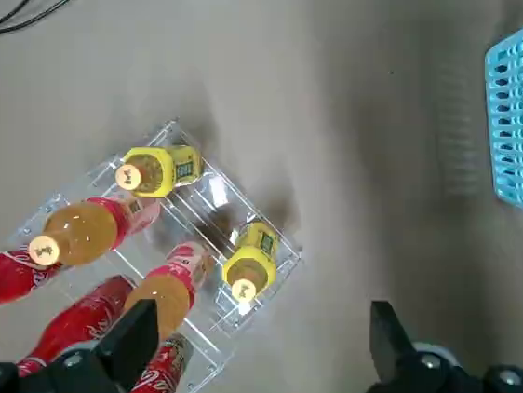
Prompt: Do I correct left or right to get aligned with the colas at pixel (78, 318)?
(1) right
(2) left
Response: 2

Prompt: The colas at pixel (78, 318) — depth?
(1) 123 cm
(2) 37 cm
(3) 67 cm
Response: 2

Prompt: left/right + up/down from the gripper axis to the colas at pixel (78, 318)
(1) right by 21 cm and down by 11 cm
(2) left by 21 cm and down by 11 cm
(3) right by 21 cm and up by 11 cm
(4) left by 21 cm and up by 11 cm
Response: 2

